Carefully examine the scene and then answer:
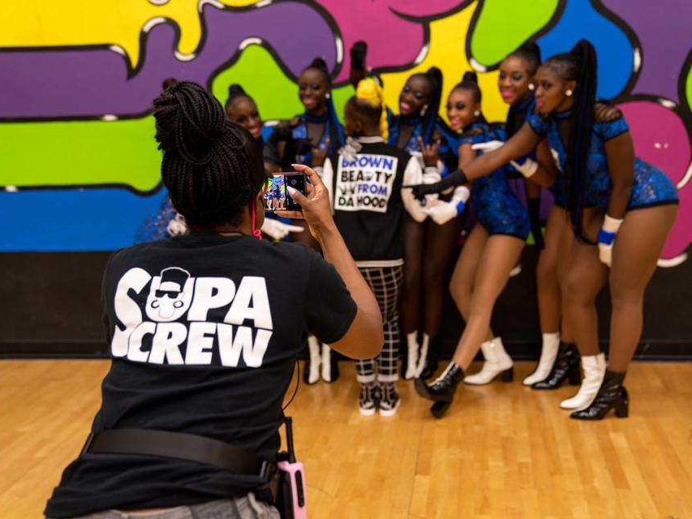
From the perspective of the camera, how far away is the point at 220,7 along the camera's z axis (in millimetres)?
5127

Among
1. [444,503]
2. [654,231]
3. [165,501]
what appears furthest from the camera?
[654,231]

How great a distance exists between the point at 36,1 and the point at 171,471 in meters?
4.40

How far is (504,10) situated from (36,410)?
10.4ft

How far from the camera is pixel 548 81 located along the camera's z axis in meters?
4.00

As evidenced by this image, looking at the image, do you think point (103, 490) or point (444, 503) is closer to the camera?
point (103, 490)

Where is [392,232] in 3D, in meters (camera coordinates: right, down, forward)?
(0.21, -0.12, 4.20)

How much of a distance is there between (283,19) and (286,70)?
27 centimetres

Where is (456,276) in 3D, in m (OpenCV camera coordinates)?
(0.57, 0.09, 4.75)

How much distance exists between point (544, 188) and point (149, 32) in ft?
7.78

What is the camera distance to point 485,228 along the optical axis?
4697mm

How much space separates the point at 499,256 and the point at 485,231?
223 mm

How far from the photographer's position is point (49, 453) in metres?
3.98

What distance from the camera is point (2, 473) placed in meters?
3.79

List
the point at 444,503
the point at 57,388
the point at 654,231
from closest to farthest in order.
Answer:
the point at 444,503 → the point at 654,231 → the point at 57,388

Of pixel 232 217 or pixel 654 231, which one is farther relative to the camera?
pixel 654 231

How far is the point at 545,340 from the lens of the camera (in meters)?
4.74

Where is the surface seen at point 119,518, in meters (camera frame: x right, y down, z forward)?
(-0.37, 0.42, 1.49)

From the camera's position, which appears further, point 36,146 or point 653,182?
point 36,146

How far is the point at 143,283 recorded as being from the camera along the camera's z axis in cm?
168

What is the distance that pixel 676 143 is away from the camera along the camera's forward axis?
16.1ft

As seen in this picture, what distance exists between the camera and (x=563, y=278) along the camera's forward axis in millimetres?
4433

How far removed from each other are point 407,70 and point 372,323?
11.4 ft
